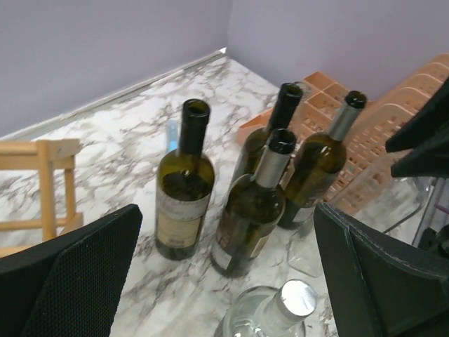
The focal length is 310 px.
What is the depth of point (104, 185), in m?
0.56
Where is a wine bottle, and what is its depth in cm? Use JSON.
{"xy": [320, 159], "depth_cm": 45.4}
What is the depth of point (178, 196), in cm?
36.6
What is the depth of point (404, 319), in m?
0.07
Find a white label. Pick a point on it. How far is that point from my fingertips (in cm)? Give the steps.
Where the fingertips would meet: at (226, 210), depth ≈ 14.9 cm
White label: at (220, 256), depth ≈ 45.9 cm
Forward = object depth - fingertip depth = 45.9 - 14.9 = 31.0 cm
Right of the fingertips ≈ -2.4 cm
Down from the fingertips ≈ 10.8 cm
Distance = √(forward² + right² + down²) = √(31.0² + (-2.4)² + 10.8²) = 32.9 cm
